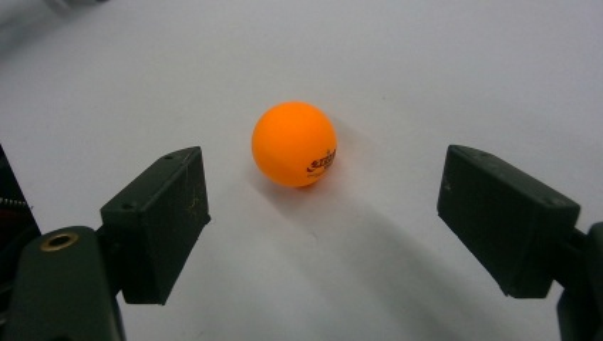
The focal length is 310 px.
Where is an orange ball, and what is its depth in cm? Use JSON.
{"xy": [293, 139], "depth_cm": 12.8}
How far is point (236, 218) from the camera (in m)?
0.155
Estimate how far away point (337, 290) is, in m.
0.127
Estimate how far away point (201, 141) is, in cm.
18.7
